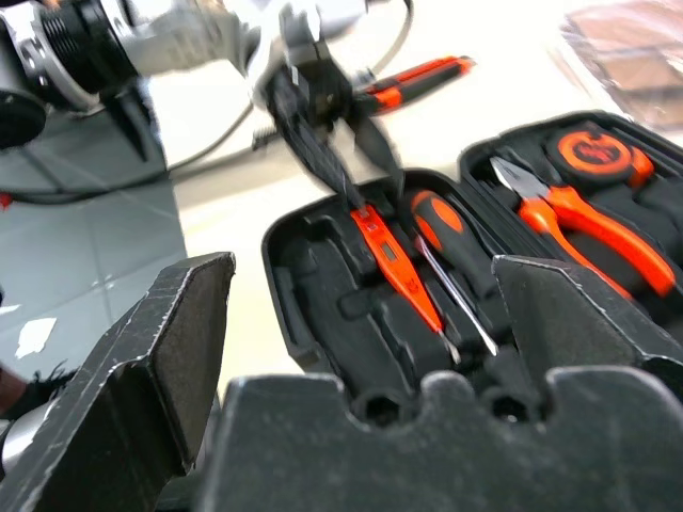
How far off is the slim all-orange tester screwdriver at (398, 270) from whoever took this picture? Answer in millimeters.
251 mm
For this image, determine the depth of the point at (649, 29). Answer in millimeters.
385 mm
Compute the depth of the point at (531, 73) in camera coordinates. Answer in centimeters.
40.7 cm
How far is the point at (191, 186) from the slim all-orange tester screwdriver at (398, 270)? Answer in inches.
8.0 in
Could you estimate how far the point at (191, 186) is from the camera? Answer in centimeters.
35.9 cm
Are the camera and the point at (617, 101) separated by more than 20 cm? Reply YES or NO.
YES
